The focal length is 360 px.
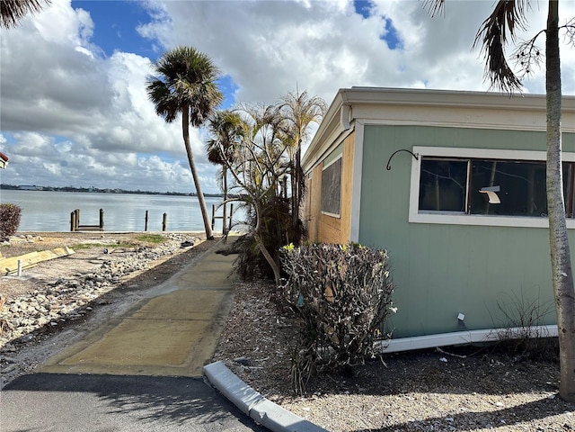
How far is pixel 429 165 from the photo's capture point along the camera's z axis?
4.35 m

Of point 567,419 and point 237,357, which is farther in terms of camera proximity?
point 237,357

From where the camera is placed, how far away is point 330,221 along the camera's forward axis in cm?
645

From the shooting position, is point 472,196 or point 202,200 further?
point 202,200

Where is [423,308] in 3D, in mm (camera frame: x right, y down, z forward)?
(1644, 1112, 4375)

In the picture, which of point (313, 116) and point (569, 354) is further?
point (313, 116)

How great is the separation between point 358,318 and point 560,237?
6.15ft

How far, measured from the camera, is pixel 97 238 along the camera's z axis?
52.9ft

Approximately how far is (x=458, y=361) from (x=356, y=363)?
1435mm

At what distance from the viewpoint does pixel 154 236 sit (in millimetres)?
17703

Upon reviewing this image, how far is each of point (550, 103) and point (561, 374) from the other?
2.38 metres

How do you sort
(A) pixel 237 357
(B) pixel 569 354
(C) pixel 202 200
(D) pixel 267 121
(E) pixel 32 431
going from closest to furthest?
(E) pixel 32 431 → (B) pixel 569 354 → (A) pixel 237 357 → (D) pixel 267 121 → (C) pixel 202 200

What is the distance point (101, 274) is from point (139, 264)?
5.62ft

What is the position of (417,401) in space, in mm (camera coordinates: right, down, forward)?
(1089, 1557, 3039)

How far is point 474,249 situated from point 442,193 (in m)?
0.77

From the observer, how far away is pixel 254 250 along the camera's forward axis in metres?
7.30

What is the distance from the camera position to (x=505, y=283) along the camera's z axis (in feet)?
14.4

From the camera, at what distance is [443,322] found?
4.39 meters

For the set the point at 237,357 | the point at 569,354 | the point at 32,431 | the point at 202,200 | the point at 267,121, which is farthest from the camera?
the point at 202,200

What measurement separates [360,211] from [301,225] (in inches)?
125

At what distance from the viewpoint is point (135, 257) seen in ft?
37.1

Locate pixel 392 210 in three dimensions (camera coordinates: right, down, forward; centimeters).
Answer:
(125, -7, 433)

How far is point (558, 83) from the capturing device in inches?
125
